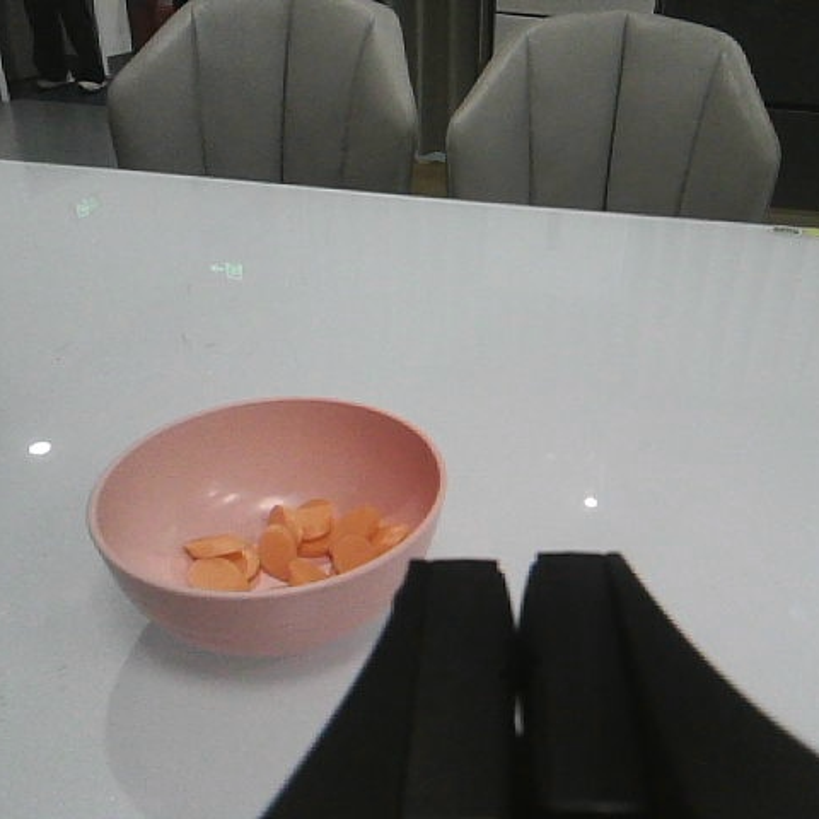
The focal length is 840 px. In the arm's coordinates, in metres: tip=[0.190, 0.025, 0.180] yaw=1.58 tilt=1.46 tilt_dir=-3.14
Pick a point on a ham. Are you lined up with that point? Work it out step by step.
Ham: at (299, 543)
Spot straight below the gripper: (518, 620)
Offset right in the picture ≈ -0.090 m
Offset up in the picture ≈ 0.209 m
Picture right, in the arm's axes = (cos(yaw), sin(yaw)) = (cos(1.58), sin(1.58)) = (-0.009, 1.000)
Picture up, in the arm's axes = (-sin(yaw), cos(yaw)) = (-1.000, -0.009)
Move = offset right × picture right + offset up × picture up = -0.090 × (-0.009, 1.000) + 0.209 × (-1.000, -0.009) = (-0.208, -0.092) m
Target = tip + move = (0.190, 0.025) + (-0.208, -0.092) = (-0.018, -0.067) m
Length of the move = √((-0.208)² + (-0.092)²) = 0.227 m
Lined up (within 0.02 m)? 0.227 ≥ 0.02, so no
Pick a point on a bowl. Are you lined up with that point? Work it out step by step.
Bowl: at (265, 531)
Spot straight below the gripper: (518, 620)
Offset right in the picture ≈ -0.105 m
Offset up in the picture ≈ 0.212 m
Picture right, in the arm's axes = (cos(yaw), sin(yaw)) = (cos(1.58), sin(1.58)) = (-0.009, 1.000)
Picture up, in the arm's axes = (-sin(yaw), cos(yaw)) = (-1.000, -0.009)
Move = offset right × picture right + offset up × picture up = -0.105 × (-0.009, 1.000) + 0.212 × (-1.000, -0.009) = (-0.211, -0.107) m
Target = tip + move = (0.190, 0.025) + (-0.211, -0.107) = (-0.021, -0.082) m
Length of the move = √((-0.211)² + (-0.107)²) = 0.237 m
Lined up (within 0.02 m)? 0.237 ≥ 0.02, so no
